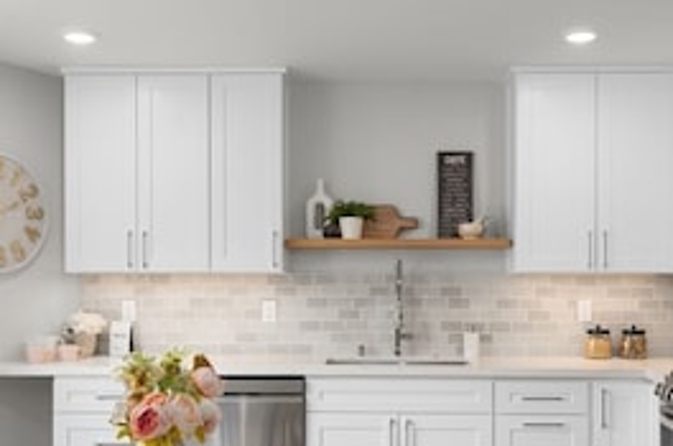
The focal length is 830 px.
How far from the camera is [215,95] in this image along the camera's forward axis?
4.60 m

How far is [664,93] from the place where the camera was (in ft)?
14.6

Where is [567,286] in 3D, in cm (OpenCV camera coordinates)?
(135, 38, 479)

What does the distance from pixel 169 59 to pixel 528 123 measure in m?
1.94

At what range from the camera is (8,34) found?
4.03m

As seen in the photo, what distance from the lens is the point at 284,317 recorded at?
193 inches

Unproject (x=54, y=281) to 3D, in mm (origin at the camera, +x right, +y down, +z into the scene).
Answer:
(-1597, 343, 4802)

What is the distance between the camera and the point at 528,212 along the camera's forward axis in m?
4.51

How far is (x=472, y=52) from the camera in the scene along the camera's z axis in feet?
13.9

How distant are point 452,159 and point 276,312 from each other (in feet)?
4.49

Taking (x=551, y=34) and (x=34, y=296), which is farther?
(x=34, y=296)

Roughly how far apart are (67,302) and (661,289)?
344 cm

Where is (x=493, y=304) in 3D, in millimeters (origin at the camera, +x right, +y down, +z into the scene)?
(923, 484, 4827)

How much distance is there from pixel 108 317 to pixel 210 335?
61cm

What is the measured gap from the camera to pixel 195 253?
4.57 metres

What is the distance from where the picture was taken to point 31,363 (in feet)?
14.7

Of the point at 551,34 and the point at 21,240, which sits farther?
the point at 21,240

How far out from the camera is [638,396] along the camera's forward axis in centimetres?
408

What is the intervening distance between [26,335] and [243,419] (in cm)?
136

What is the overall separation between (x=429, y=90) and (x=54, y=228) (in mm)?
2306

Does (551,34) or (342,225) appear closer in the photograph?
(551,34)
